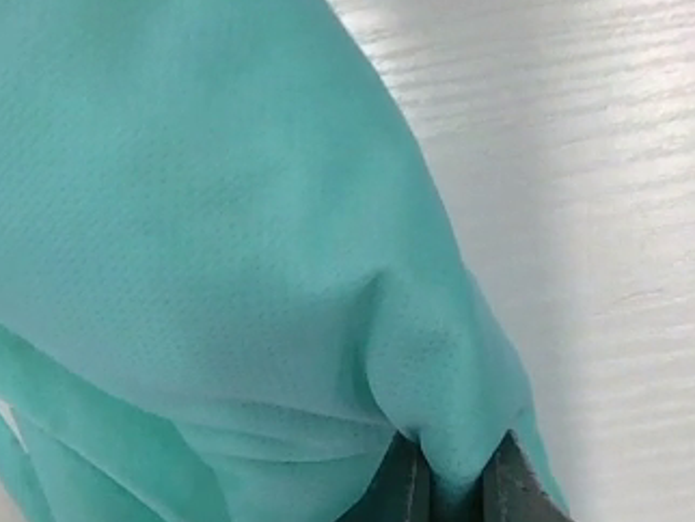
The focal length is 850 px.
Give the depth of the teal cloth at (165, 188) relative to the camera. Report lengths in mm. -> 129mm
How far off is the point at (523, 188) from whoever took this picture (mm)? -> 177mm
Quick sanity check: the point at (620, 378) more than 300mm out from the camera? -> no
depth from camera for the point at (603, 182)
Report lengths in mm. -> 176mm
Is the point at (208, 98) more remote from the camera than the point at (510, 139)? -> no
